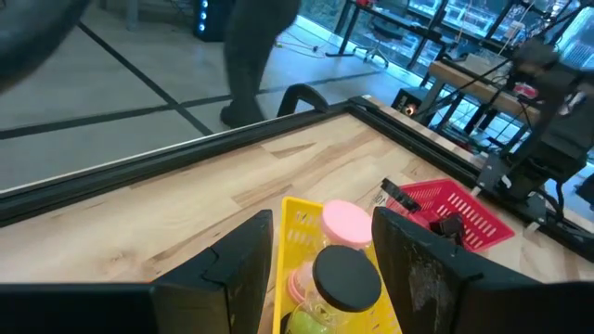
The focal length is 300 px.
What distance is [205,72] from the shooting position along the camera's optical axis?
2745 millimetres

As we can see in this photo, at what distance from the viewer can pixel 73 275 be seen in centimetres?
23.7

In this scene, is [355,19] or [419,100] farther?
[355,19]

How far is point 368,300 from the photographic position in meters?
0.183

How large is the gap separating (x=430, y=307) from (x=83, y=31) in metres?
3.468

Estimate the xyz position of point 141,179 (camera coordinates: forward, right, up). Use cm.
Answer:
(33.6, -17.7, -1.0)

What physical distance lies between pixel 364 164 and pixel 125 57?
105.68 inches

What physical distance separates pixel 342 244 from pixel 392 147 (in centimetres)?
44.3

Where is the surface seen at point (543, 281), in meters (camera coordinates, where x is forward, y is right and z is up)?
(0.420, 0.346, -0.157)

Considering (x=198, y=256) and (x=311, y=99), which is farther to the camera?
(x=311, y=99)

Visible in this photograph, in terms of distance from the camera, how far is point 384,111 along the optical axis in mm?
773

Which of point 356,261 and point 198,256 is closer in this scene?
point 198,256

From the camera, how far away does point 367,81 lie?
13.239ft

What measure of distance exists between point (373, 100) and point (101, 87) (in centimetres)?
201.0

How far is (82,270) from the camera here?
0.242 metres

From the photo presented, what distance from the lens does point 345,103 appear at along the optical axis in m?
0.689

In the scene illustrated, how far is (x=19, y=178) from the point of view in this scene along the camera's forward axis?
4.206ft

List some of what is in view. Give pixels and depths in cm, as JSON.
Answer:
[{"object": "black cylinder", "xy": [348, 280], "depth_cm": 19.0}, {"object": "pink cylinder", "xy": [345, 221], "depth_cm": 23.3}]
